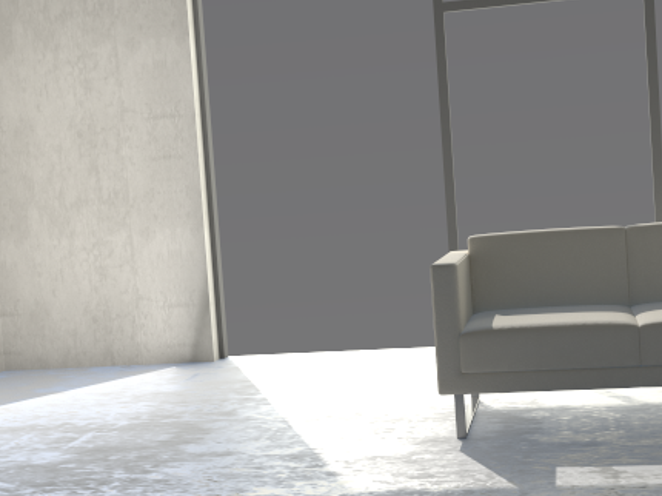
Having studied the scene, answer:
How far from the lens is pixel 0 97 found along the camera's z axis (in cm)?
731

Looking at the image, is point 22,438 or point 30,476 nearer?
point 30,476

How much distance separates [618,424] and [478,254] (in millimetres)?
842

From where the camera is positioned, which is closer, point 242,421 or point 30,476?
point 30,476

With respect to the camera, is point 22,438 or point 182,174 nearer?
point 22,438

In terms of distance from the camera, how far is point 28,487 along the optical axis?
4242mm

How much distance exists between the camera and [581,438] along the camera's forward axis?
4511 mm

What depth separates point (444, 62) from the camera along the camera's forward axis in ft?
23.2

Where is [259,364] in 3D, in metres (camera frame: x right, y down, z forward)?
(-0.37, 0.60, 6.96)

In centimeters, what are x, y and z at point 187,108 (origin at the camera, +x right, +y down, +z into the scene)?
(-76, -73, 715)

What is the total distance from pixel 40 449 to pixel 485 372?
1640 millimetres

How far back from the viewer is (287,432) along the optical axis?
4956 mm

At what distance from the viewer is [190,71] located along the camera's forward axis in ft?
23.4

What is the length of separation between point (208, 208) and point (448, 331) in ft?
9.55

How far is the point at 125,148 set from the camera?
721 centimetres

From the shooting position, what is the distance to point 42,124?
7283 mm

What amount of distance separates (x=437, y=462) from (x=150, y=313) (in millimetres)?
3269

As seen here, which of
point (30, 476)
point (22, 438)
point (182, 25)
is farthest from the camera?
point (182, 25)

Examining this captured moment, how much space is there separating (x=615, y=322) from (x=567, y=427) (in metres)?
0.43

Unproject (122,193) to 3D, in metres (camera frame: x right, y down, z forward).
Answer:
(-1.11, -0.29, 7.23)

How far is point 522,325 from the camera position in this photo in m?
4.57

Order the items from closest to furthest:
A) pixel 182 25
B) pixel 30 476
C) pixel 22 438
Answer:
pixel 30 476, pixel 22 438, pixel 182 25

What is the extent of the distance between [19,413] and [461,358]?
7.16ft
